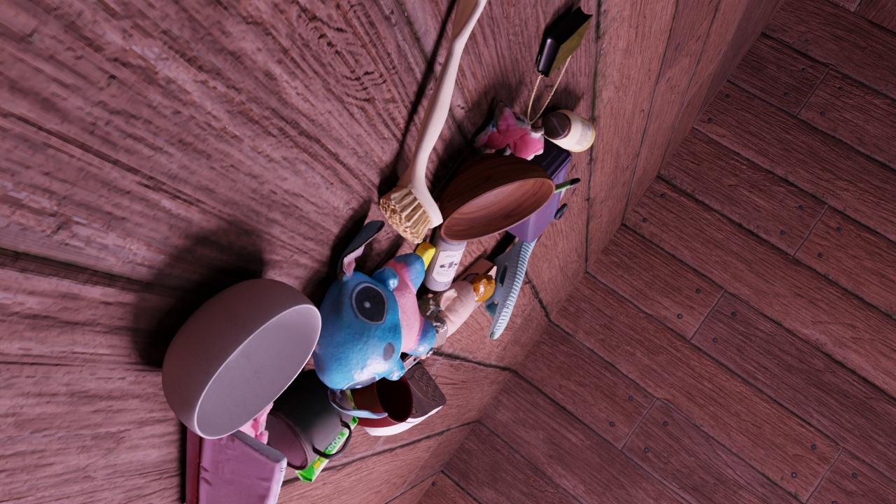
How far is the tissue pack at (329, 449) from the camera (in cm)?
82.7
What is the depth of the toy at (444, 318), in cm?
94.4
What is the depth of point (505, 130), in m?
0.757
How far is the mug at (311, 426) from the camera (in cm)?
72.2
